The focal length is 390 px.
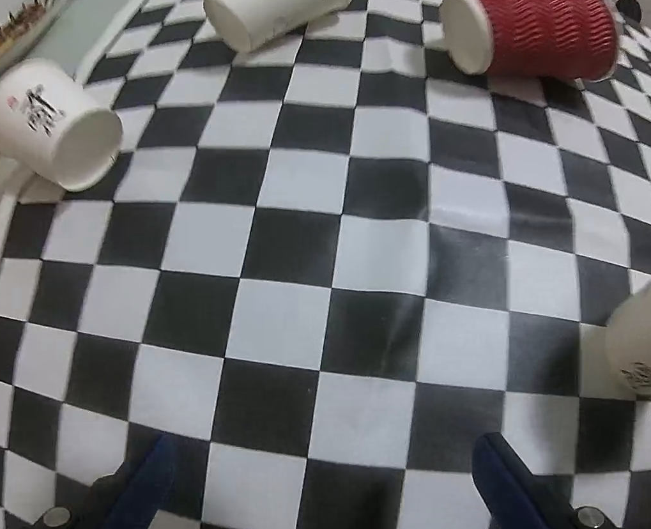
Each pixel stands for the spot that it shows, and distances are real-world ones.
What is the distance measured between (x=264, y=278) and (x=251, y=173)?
6.4cm

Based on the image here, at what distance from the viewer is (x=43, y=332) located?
183mm

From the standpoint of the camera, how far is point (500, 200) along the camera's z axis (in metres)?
0.20

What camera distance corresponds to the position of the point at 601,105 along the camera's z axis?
242 mm

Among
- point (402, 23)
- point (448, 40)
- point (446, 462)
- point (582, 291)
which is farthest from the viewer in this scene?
point (402, 23)

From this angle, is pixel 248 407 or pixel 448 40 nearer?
pixel 248 407

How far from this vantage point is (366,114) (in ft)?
0.75

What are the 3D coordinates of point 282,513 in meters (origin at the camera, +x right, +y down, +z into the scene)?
(-0.019, 0.109, 0.147)

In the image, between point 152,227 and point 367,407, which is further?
point 152,227

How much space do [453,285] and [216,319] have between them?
0.381ft

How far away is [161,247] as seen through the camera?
199 mm

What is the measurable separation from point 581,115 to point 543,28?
78mm

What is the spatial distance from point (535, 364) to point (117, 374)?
0.689 ft

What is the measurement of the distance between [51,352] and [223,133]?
0.539 feet

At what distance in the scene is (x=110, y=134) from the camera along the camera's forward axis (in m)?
0.21

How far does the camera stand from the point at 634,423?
154 mm

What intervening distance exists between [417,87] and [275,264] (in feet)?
0.51

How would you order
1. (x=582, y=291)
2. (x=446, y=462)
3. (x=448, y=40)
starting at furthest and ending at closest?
(x=448, y=40), (x=582, y=291), (x=446, y=462)

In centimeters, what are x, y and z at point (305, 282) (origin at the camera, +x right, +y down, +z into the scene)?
(-1.0, 0.9, 18.9)

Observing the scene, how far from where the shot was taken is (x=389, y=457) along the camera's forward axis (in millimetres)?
156

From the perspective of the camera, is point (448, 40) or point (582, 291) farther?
point (448, 40)

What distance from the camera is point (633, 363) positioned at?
14.7cm

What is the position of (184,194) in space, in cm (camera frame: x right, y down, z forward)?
(-7.9, -4.1, 21.1)
